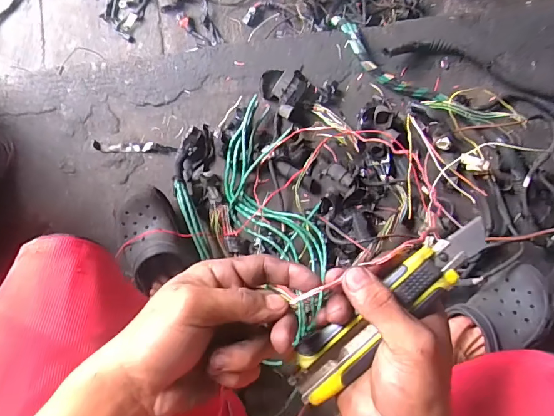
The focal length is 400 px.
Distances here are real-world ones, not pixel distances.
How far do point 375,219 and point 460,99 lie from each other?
292 mm

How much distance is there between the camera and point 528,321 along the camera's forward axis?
2.083 ft

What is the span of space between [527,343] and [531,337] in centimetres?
1.2

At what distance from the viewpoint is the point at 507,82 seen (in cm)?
77.3

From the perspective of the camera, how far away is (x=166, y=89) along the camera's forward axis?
2.697 ft

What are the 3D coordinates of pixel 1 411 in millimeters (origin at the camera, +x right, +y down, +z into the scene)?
(-178, 132, 262)

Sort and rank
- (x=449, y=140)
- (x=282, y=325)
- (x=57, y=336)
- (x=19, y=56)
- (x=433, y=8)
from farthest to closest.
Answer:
1. (x=19, y=56)
2. (x=433, y=8)
3. (x=449, y=140)
4. (x=57, y=336)
5. (x=282, y=325)

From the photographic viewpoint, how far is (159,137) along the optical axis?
81.2cm

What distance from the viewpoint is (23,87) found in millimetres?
842

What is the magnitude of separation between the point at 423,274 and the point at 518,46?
754mm

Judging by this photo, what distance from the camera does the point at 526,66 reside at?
76.8cm

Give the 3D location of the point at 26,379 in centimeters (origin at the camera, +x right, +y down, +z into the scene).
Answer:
(-16.5, 11.3, 26.7)

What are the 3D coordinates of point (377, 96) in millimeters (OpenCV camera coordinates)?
(200, -223, 787)

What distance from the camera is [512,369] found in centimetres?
29.1

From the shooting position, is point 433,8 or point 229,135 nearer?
point 229,135

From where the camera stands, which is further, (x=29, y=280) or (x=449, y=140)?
(x=449, y=140)

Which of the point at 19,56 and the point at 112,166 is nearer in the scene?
the point at 112,166

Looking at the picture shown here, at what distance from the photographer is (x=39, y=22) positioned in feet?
4.397

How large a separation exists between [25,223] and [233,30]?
78.3cm

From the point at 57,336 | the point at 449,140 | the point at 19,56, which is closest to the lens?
the point at 57,336

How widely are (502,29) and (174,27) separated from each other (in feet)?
2.987

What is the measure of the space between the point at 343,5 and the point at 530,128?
615 mm

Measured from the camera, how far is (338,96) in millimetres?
803
